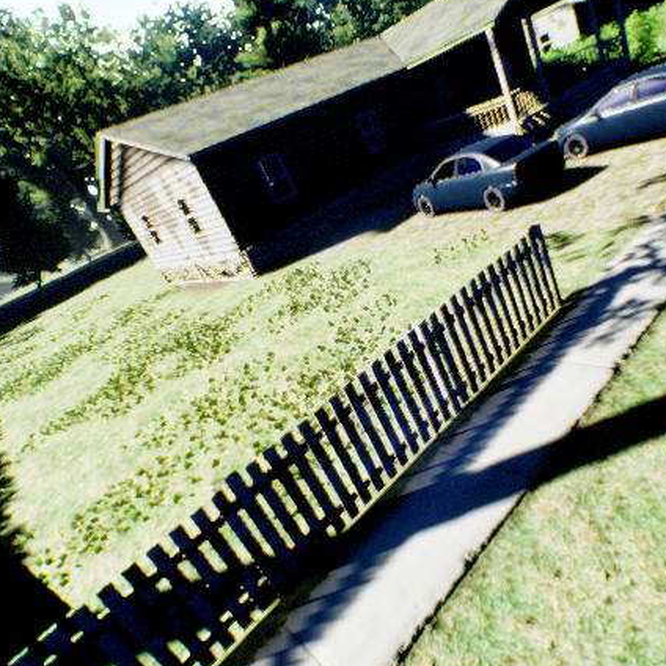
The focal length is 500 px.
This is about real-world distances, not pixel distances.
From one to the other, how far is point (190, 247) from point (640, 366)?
1891 centimetres

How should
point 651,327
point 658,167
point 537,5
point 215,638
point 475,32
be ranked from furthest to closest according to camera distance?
point 537,5 → point 475,32 → point 658,167 → point 651,327 → point 215,638

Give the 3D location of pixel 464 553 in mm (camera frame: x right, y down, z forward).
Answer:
(1095, 1822, 4069)

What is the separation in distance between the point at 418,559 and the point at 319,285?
33.2 feet

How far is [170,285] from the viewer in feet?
86.2

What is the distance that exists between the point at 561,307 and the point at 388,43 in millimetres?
22363

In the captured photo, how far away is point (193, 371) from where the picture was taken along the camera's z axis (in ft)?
39.3

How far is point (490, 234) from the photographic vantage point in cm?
1133

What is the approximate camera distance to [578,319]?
634 cm

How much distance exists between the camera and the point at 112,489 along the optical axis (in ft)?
27.6

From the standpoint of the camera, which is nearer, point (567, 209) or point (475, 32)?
point (567, 209)

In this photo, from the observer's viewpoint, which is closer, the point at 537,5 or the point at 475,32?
the point at 475,32

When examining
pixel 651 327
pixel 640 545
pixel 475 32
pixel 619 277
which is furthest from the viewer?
pixel 475 32

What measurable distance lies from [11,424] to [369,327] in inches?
438

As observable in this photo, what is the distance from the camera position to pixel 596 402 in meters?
4.85

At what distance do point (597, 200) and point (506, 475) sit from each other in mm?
8140

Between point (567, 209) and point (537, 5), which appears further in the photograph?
point (537, 5)

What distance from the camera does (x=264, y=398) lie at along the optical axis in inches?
350

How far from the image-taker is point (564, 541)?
12.2 feet

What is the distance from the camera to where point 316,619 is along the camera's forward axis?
4214 millimetres

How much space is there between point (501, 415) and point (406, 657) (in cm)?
266

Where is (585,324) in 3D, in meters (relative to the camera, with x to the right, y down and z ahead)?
(3.27, -0.11, 6.18)

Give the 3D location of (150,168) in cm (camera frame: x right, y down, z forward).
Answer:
(-676, -618, 1971)
